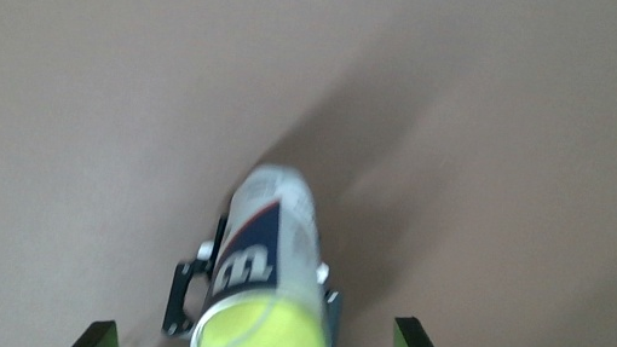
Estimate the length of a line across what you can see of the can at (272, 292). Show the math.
True size ≈ 6.9 cm
Endpoints: (213, 275), (324, 308)
Size in the image = √((324 − 213)² + (308 − 275)²) = 116 px
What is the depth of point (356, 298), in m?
0.493
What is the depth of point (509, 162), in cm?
44.7
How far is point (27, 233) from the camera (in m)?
0.464
